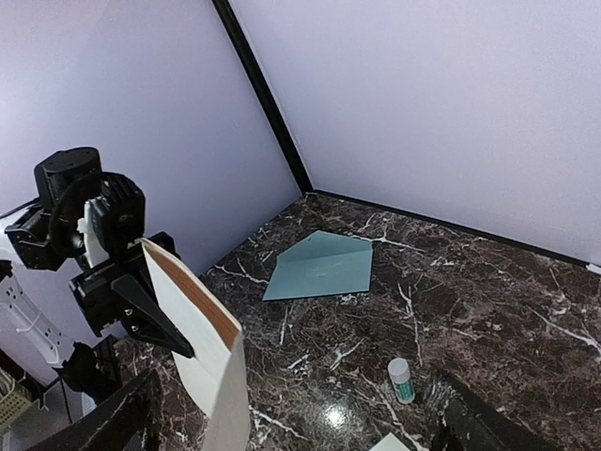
Query: If a robot correctly reported which side of the small glue stick at pixel 399,373 the envelope at pixel 223,392 is on, what did it report, left or right?
Result: left
Query: Is the small glue stick at pixel 399,373 in the direction the gripper goes when it moves left in the camera image?
Result: no
Query: With equal real widths, which would appear narrower in the image: the small glue stick at pixel 399,373 or the envelope at pixel 223,392?
Result: the small glue stick
